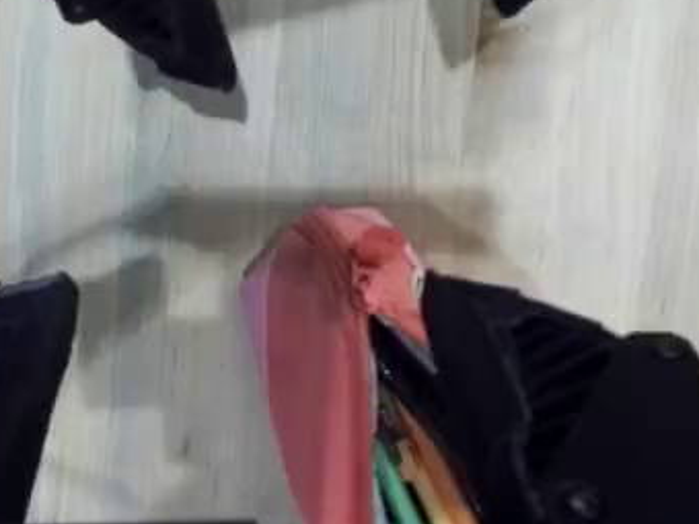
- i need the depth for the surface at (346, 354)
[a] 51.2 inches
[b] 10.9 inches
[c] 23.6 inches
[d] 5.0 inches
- b
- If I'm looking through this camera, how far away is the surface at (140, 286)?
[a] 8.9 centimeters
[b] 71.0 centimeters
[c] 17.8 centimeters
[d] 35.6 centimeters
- d
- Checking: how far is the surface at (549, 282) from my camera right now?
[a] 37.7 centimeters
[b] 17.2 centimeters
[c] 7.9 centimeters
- a
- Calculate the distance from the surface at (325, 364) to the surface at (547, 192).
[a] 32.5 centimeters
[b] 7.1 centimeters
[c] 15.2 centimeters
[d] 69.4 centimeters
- c
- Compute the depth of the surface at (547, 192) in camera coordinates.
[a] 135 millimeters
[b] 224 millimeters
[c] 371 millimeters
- c
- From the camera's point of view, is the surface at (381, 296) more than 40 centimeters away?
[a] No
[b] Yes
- a
